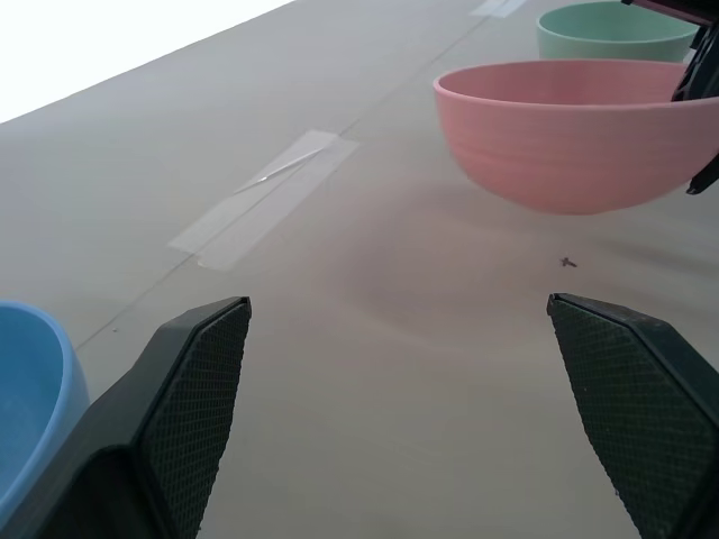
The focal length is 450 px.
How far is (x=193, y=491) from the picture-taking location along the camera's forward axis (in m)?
0.069

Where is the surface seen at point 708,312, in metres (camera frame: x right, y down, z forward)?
(0.154, 0.019, 0.192)

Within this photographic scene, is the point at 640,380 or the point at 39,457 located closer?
the point at 640,380

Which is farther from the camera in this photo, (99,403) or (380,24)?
(380,24)

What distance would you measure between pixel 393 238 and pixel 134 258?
165mm

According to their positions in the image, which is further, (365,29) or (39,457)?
(365,29)

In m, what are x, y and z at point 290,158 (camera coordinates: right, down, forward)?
(-0.055, -0.090, 0.355)

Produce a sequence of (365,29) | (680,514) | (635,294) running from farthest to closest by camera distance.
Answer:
1. (365,29)
2. (635,294)
3. (680,514)

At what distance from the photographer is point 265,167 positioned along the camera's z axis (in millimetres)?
348

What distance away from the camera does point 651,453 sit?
0.068 m

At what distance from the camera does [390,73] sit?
47.3 centimetres

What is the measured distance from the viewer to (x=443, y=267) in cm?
23.7

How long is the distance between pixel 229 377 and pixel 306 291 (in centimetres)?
15.0

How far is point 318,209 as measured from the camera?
298 mm

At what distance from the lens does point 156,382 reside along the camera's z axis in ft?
0.208

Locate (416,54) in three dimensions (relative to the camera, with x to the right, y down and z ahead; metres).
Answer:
(0.066, -0.252, 0.509)

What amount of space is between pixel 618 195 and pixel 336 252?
146mm

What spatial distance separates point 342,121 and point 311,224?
0.150 metres

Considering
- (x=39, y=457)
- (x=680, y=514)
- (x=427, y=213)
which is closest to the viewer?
(x=680, y=514)

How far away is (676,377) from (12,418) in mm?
214

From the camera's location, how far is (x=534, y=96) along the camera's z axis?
0.261m

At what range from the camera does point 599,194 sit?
7.15 inches

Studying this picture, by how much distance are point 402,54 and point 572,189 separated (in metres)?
0.402
